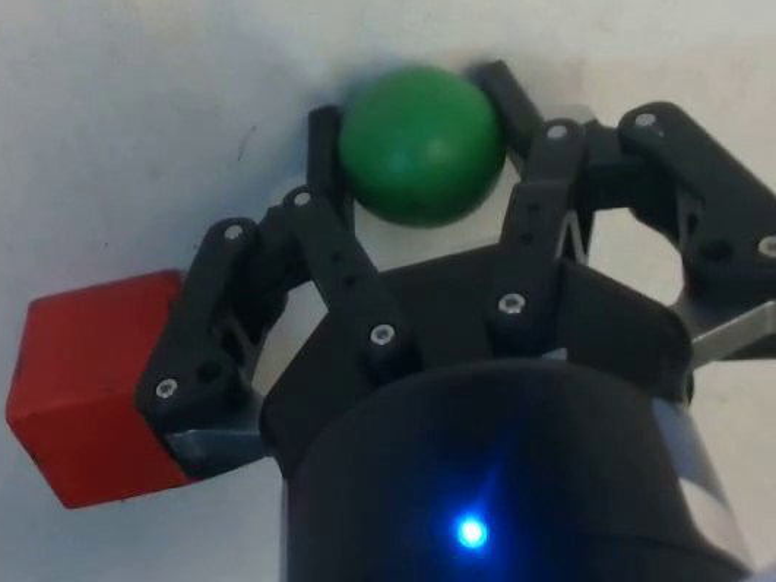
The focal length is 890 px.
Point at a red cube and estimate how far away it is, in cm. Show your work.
Position in the image: (89, 339)
Edge pixels: (89, 287), (100, 502)
Apparent span = √((100 − 89)² + (502 − 287)²) = 215 px
Real span ≈ 6.7 cm
Distance from the camera = focal length × real span ÷ apparent span = 890 × 6.7 ÷ 215 = 27.7 cm
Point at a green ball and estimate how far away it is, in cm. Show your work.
Position in the image: (420, 146)
Edge pixels: (396, 72), (446, 222)
Apparent span = √((446 − 396)² + (222 − 72)²) = 158 px
Real span ≈ 4.1 cm
Distance from the camera = focal length × real span ÷ apparent span = 890 × 4.1 ÷ 158 = 23.1 cm
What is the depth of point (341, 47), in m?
0.243
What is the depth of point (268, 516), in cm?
38.2
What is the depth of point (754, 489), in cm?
39.7
